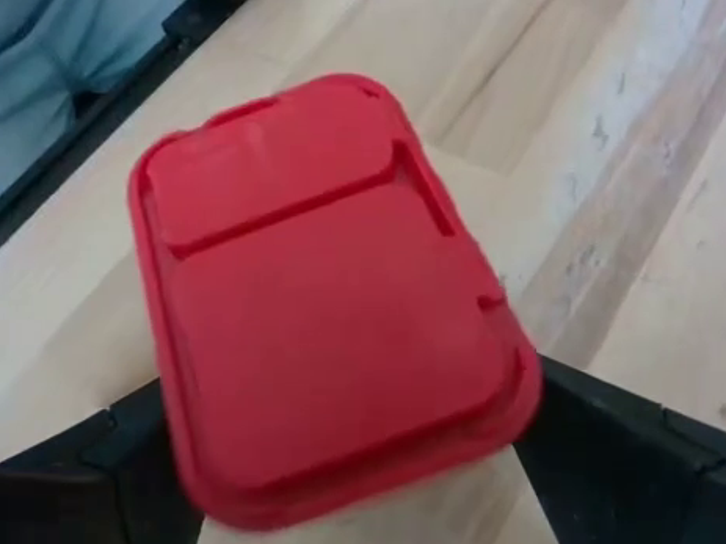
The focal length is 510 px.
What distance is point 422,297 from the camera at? 6.7 centimetres
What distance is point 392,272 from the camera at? 6.9 centimetres
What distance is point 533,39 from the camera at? 20.0 centimetres
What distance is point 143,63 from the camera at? 21.0 centimetres
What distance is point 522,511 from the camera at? 13.0 centimetres
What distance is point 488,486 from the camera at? 13.3 centimetres
